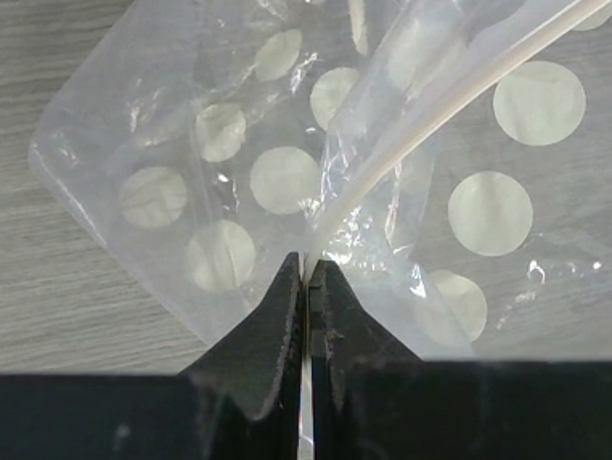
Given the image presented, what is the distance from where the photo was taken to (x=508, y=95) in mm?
309

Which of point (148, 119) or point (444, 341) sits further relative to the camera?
point (444, 341)

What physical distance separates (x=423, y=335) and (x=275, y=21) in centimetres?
18.1

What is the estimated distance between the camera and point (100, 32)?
25.8 centimetres

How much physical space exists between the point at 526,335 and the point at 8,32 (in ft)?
0.987

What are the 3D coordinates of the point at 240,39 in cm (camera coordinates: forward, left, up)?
(27.3, 2.9, 8.3)

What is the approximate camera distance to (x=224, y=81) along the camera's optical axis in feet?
0.909

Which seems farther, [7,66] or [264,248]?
[264,248]

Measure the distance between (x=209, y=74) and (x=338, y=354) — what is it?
8.24 inches

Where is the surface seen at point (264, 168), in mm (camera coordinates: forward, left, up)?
(292, 19, 29)

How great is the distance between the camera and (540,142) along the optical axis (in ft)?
1.051

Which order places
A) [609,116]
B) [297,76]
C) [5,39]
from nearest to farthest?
1. [5,39]
2. [297,76]
3. [609,116]

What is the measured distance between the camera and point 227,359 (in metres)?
0.088

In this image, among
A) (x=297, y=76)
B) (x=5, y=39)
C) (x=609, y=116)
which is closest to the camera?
(x=5, y=39)

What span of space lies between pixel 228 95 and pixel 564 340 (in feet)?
0.775

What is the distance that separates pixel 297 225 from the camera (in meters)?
0.301

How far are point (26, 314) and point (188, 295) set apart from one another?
73mm

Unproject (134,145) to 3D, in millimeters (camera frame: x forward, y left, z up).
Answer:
(279, 76, 37)

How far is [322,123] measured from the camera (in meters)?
0.291

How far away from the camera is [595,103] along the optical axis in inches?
12.45

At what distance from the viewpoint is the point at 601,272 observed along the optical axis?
1.158 feet

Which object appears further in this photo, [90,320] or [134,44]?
[90,320]

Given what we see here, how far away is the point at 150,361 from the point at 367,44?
18.3cm
